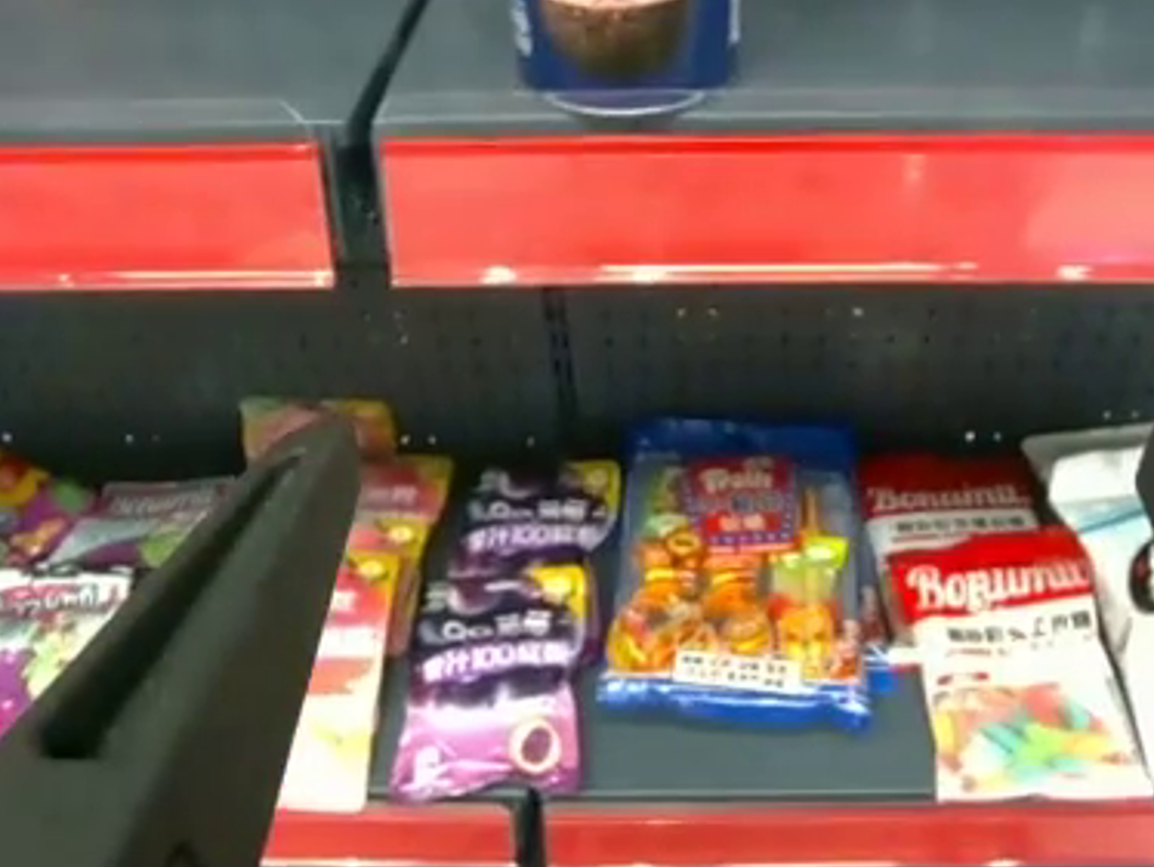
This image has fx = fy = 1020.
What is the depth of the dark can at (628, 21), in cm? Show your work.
Actual size ≈ 6.2 cm
Edge pixels: (513, 21), (738, 21)
Size in the image = 738 − 513 = 225 px
Distance from the camera = focal length × actual size / size in the image = 1020 × 6.2 / 225 = 28.1 cm
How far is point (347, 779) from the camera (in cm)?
59.4
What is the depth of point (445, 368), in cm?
72.8
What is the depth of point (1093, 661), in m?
0.607
